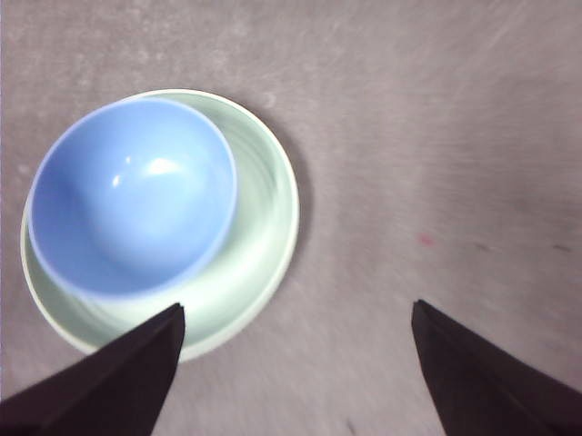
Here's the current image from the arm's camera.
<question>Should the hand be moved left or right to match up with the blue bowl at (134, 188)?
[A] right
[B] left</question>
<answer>[B] left</answer>
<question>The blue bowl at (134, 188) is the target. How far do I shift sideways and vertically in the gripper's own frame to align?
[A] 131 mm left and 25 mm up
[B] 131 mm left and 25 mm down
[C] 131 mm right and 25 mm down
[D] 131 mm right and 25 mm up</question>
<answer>[B] 131 mm left and 25 mm down</answer>
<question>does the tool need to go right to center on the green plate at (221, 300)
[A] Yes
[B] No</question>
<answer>[B] No</answer>
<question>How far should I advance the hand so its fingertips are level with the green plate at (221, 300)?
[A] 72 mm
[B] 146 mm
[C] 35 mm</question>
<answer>[B] 146 mm</answer>
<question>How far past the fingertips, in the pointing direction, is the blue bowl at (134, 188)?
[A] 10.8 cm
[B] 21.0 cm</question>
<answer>[B] 21.0 cm</answer>
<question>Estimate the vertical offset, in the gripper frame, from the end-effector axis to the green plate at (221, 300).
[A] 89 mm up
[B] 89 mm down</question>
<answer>[B] 89 mm down</answer>
